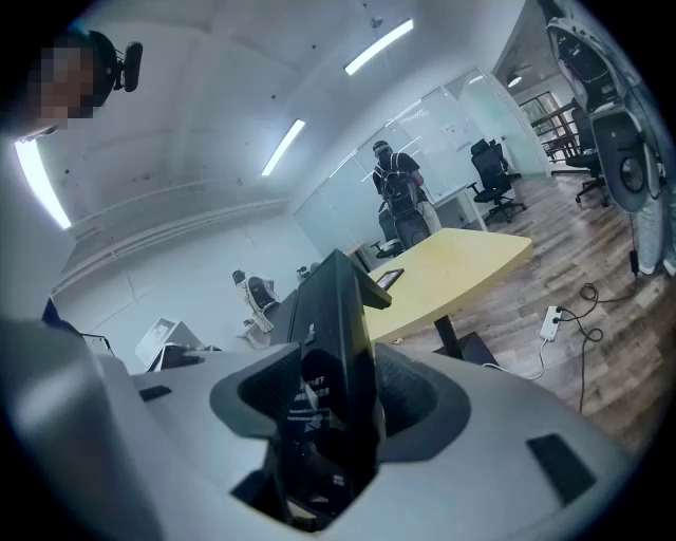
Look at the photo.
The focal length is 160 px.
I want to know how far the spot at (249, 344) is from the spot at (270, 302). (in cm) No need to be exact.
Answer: About 104 cm
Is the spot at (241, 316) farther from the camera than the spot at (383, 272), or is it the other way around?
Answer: The spot at (241, 316)
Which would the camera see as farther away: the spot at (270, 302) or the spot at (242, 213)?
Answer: The spot at (242, 213)
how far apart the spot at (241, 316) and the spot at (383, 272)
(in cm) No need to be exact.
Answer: About 267 cm
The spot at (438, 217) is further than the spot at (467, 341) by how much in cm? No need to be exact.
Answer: About 176 cm
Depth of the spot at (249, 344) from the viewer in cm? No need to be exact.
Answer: About 235 cm
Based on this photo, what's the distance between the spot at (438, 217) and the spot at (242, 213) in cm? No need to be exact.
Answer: About 385 cm
